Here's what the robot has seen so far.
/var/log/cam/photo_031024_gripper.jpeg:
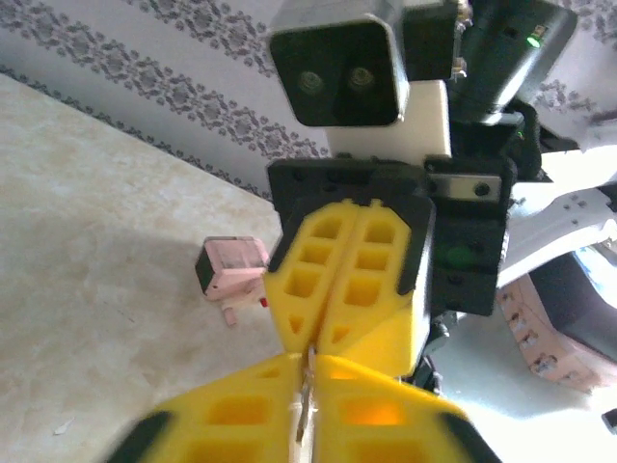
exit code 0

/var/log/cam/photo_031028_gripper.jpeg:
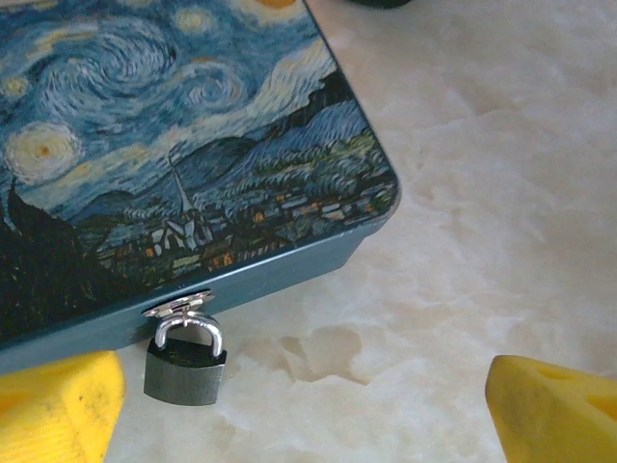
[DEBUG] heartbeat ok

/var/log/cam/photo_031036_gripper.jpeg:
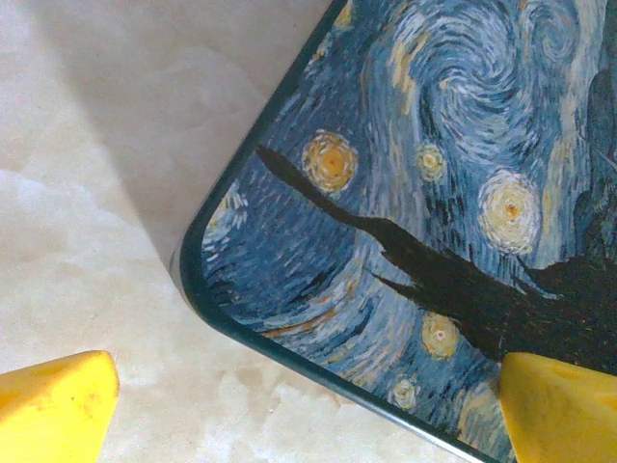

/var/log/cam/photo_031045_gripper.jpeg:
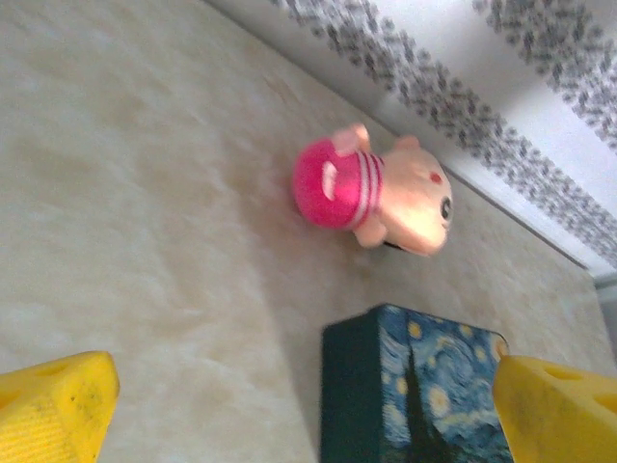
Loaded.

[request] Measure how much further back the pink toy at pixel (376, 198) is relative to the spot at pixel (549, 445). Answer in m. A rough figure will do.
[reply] 0.28
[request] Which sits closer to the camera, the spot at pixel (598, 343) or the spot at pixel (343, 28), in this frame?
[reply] spot at pixel (343, 28)
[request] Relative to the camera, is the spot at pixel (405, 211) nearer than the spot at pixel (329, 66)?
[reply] Yes
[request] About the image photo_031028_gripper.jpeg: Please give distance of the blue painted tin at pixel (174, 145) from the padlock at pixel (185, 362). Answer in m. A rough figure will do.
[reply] 0.08
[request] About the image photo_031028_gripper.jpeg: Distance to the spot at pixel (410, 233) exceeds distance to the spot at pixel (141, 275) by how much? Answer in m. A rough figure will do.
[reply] 0.10
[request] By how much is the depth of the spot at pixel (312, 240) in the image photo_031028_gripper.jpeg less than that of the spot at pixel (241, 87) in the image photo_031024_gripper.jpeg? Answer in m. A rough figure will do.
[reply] 0.51
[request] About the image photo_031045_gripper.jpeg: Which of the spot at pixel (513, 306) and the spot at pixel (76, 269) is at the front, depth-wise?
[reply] spot at pixel (76, 269)
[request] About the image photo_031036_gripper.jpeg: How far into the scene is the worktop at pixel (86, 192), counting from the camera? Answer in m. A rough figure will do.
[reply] 0.13
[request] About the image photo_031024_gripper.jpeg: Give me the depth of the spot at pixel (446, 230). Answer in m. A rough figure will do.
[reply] 0.16
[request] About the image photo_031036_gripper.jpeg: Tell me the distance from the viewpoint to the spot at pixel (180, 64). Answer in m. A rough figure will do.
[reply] 0.14
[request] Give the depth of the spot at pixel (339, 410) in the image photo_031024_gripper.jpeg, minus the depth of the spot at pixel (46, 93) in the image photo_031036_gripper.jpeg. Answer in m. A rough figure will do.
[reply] -0.06
